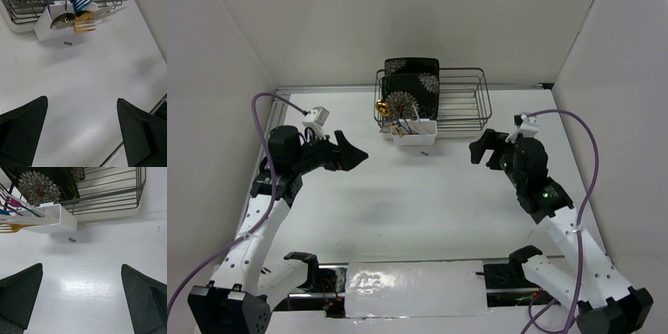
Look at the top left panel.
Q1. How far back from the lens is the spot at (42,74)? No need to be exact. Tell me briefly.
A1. The camera is separated from the spot at (42,74) by 0.39 m.

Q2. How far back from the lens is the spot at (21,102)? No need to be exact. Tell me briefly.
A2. The camera is separated from the spot at (21,102) by 0.34 m.

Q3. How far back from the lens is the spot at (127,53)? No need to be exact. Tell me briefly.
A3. The camera is separated from the spot at (127,53) by 0.61 m.

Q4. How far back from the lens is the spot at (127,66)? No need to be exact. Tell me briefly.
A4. The camera is separated from the spot at (127,66) by 0.59 m.

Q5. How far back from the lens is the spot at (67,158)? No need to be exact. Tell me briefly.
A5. The camera is separated from the spot at (67,158) by 0.36 m.

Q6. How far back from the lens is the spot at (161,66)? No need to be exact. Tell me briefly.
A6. The camera is separated from the spot at (161,66) by 0.74 m.

